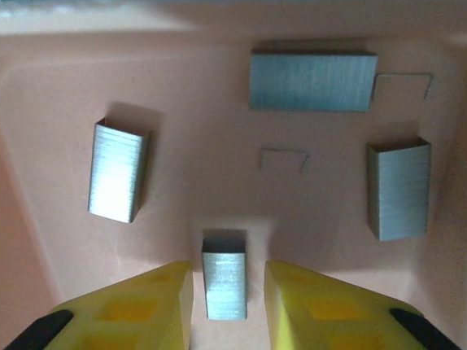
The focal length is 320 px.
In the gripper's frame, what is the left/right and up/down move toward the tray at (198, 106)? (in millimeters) 7 millimeters to the left and 49 millimeters up
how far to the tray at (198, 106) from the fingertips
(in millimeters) about 50 millimeters
